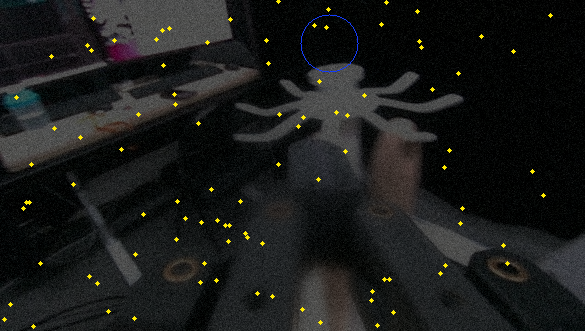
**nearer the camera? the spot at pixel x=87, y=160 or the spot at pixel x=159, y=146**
the spot at pixel x=87, y=160

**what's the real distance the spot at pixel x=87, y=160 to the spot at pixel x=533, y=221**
about 5.4 feet

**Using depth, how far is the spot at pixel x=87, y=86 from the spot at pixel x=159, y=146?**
about 1.5 feet

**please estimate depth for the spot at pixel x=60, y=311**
about 4.3 feet

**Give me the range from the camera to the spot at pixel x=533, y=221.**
about 4.0 feet

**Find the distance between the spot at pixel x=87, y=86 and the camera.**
about 4.6 feet

